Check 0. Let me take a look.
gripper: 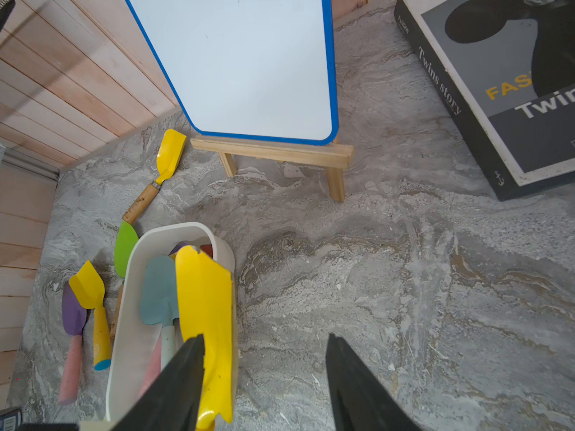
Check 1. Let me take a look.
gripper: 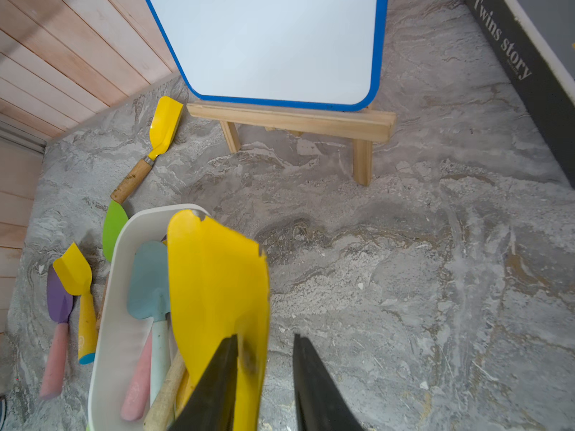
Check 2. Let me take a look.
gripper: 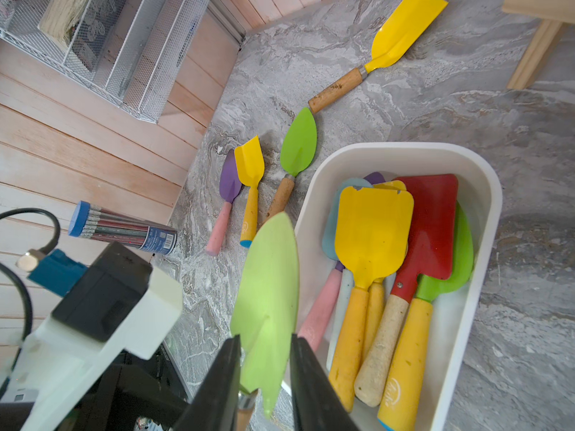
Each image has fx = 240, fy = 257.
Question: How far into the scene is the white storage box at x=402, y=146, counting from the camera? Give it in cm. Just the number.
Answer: 23.4

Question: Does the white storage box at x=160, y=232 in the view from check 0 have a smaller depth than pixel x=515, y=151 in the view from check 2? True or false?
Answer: False

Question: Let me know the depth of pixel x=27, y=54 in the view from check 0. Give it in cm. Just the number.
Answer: 40.1

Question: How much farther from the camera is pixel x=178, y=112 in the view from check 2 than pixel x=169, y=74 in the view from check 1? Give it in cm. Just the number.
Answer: 18.3

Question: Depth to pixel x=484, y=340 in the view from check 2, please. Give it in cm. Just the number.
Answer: 21.8

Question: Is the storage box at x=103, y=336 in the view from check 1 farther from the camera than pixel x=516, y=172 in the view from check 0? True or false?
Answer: True

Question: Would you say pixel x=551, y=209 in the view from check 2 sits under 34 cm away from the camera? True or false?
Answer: True

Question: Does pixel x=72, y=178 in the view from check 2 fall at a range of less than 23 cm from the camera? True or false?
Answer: False

